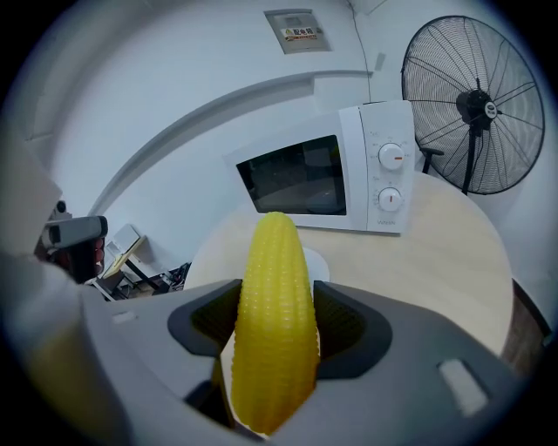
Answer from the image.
How far back from the lens is the plate at (318, 260)?
Answer:
0.251 m.
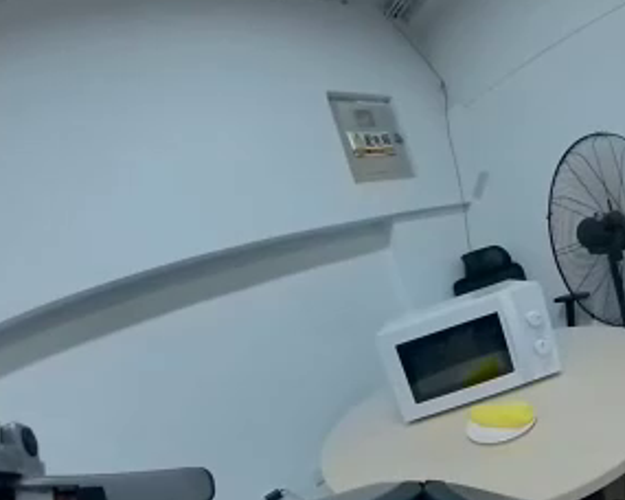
How far back from the lens is the standing fan at (617, 235)?
Answer:
0.956 m.
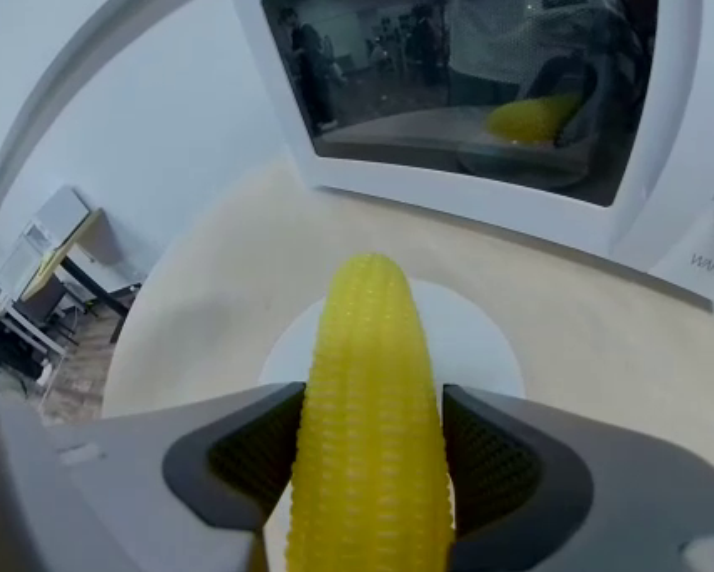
How far back from the lens is the small white plate at (485, 331)?
Answer:
0.133 m.
